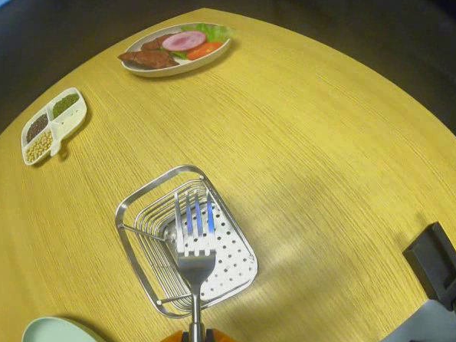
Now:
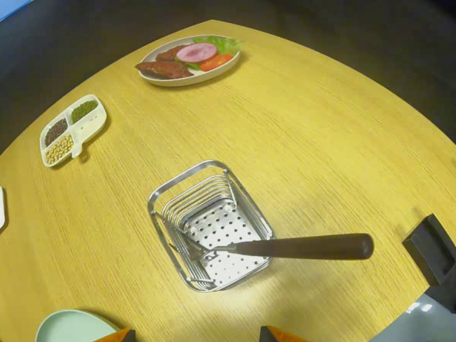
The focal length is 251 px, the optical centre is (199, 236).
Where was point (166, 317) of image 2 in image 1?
[147, 326]
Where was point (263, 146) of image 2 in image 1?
[252, 141]
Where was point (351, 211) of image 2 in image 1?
[348, 217]
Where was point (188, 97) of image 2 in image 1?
[173, 88]
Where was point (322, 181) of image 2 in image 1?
[317, 182]
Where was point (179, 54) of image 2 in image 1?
[165, 43]
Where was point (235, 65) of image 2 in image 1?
[225, 53]
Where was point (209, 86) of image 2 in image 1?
[196, 76]
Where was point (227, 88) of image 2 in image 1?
[215, 78]
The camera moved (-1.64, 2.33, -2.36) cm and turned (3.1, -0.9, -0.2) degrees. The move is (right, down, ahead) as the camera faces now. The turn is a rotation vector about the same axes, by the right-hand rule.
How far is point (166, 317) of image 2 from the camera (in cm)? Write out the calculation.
Same point in image 1: (147, 326)
Lens distortion: too large to triangulate
Depth by eye: about 28.0 cm
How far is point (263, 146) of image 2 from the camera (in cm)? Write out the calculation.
Same point in image 1: (252, 141)
Lens distortion: too large to triangulate
Depth by eye: about 30.9 cm
